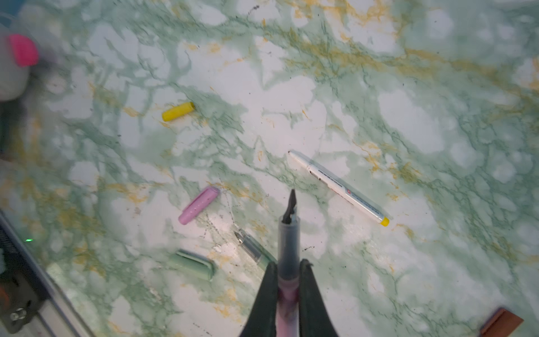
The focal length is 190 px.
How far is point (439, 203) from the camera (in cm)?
20.0
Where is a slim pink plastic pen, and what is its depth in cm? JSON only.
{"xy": [289, 221], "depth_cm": 8.5}
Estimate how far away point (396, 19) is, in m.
0.214
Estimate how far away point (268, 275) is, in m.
0.082
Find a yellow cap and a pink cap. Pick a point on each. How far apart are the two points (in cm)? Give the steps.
Yellow cap: pixel (175, 113), depth ≈ 23.6 cm
Pink cap: pixel (208, 194), depth ≈ 22.1 cm
Offset in the image plane ≈ 10.6 cm
Depth offset = 23.6 - 22.1 = 1.5 cm
Straight-line distance = sqrt(offset in the image plane^2 + depth offset^2) = sqrt(10.6^2 + 1.5^2) = 10.7 cm
